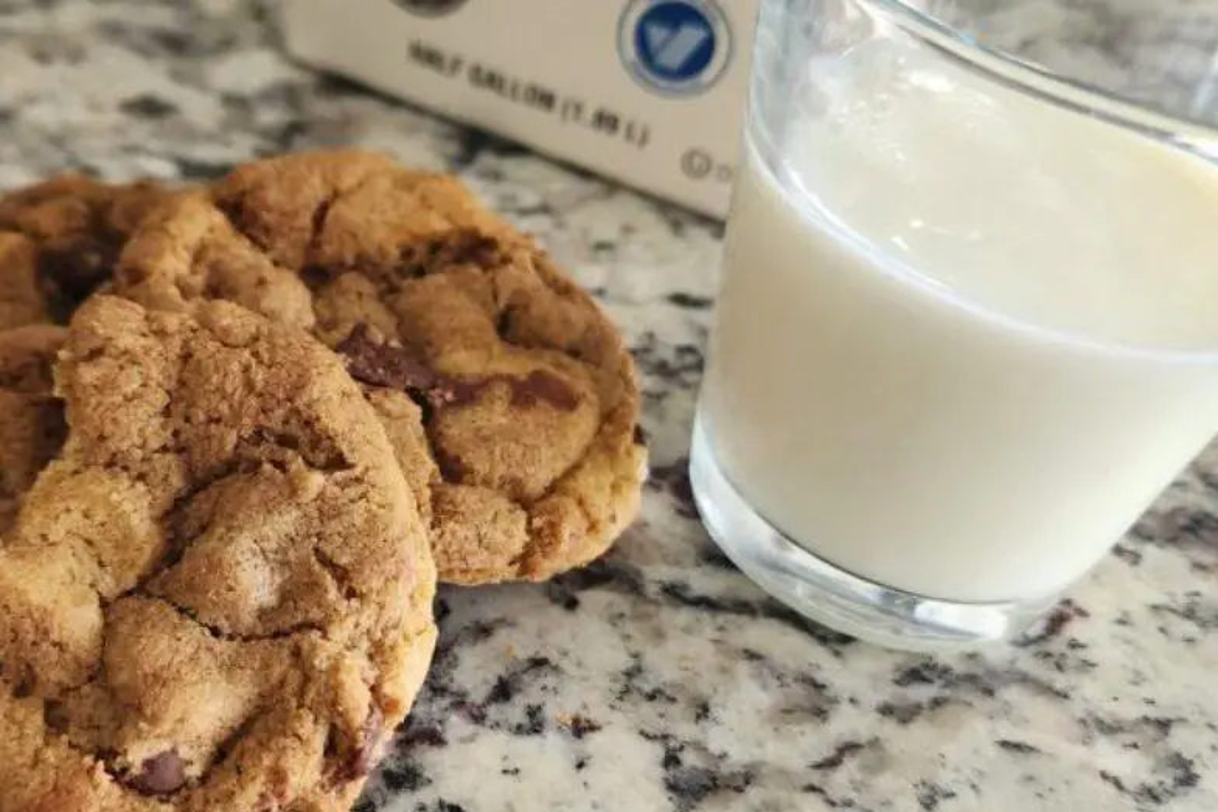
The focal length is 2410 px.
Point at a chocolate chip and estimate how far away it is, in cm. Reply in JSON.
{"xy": [382, 362], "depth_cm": 36.1}
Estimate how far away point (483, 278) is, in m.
0.385
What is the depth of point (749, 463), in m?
0.374
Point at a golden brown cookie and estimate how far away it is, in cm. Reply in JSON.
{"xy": [429, 342], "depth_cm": 37.1}
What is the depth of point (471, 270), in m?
0.386
